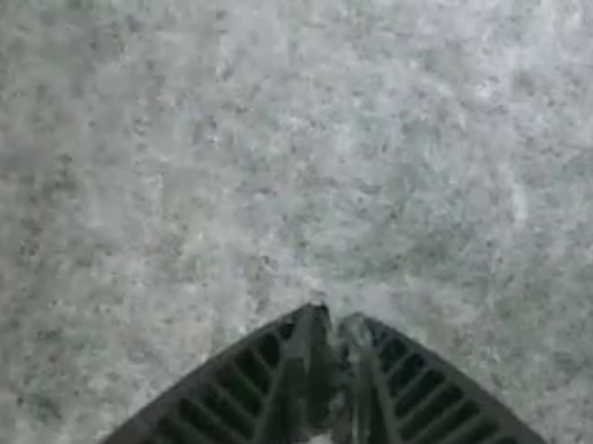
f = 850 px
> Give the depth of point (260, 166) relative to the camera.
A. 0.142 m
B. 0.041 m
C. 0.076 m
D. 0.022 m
A
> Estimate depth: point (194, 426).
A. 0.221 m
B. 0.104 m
B
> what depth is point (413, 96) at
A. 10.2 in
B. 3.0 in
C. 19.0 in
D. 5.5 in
D
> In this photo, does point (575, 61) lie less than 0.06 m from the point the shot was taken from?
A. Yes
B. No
B
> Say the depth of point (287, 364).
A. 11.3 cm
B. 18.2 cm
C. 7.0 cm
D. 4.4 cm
A
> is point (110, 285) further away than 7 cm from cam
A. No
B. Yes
B
